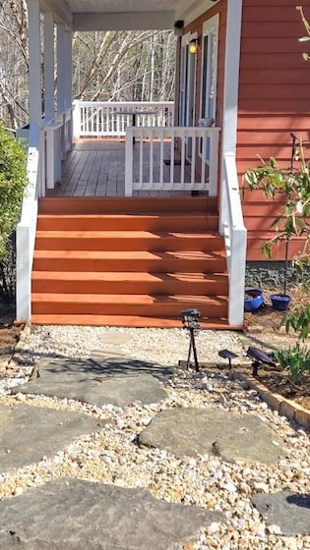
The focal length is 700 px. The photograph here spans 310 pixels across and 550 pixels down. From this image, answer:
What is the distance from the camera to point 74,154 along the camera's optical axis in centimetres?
1257

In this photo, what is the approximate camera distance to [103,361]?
18.6ft

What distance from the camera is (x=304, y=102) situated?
7810mm

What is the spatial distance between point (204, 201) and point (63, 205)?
165cm

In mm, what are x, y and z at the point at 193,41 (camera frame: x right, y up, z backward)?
(635, 3846, -11285)

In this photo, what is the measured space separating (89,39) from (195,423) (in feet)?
71.4

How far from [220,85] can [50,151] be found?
2.24 meters

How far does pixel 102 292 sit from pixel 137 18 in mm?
8039

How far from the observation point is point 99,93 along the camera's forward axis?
67.5 ft

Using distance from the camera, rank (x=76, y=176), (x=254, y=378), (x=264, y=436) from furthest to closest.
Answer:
(x=76, y=176)
(x=254, y=378)
(x=264, y=436)

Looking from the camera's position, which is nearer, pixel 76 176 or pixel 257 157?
pixel 257 157

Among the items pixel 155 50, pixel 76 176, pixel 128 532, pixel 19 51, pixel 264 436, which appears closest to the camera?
pixel 128 532

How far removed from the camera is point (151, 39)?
2481cm

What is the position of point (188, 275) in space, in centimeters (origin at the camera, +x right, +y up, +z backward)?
(34, 0, -734)

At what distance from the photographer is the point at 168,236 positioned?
7695 mm

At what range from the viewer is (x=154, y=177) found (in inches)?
394

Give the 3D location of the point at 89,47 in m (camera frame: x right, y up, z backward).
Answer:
(-2.25, 7.85, -23.36)

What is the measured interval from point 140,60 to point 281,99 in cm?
2058

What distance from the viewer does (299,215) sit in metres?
4.92

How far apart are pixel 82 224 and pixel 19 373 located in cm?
284

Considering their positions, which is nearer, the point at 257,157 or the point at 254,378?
the point at 254,378

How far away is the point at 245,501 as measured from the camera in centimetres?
332

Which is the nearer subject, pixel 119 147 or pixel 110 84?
pixel 119 147
